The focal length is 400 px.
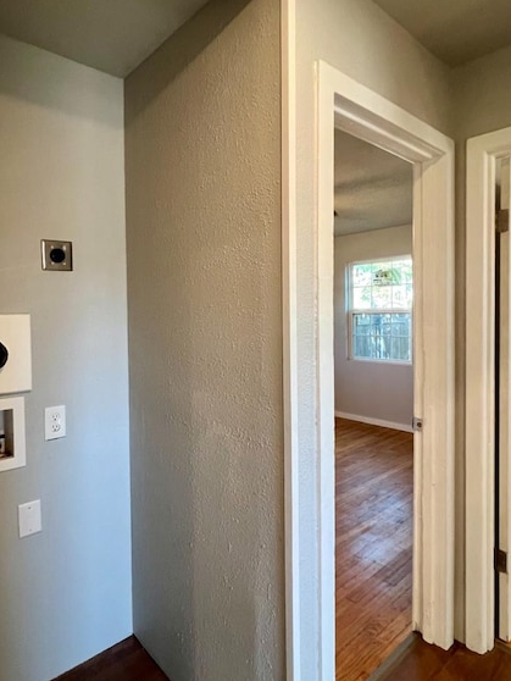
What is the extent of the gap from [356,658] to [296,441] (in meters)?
1.25

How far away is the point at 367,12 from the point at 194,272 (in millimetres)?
985

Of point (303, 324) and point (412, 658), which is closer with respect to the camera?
point (303, 324)

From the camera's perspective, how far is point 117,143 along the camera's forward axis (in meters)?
1.58

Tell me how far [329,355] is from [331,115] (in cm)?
67

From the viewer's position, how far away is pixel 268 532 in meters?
1.14

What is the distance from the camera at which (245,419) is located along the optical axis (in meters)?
1.18

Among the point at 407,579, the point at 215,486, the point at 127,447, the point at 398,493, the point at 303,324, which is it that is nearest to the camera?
the point at 303,324

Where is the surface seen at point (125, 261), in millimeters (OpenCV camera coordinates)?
(-554, -333, 1630)

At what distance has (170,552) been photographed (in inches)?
59.0

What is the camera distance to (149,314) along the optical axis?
1522 mm

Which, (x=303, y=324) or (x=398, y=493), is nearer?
(x=303, y=324)

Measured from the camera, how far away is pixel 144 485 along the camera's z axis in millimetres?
1610

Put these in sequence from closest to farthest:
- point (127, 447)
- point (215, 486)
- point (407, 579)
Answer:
point (215, 486) < point (127, 447) < point (407, 579)

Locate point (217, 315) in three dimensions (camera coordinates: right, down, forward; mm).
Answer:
(-124, -81, 1235)

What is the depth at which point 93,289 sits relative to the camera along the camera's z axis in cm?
155

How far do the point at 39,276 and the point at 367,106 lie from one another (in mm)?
1246

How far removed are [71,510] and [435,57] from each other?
226 cm

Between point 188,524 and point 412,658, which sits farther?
point 412,658

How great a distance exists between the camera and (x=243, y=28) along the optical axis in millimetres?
1088

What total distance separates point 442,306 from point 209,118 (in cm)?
114

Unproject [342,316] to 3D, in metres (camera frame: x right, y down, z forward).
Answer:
(1.14, -0.34, 5.60)

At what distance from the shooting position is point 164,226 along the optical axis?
4.63 ft
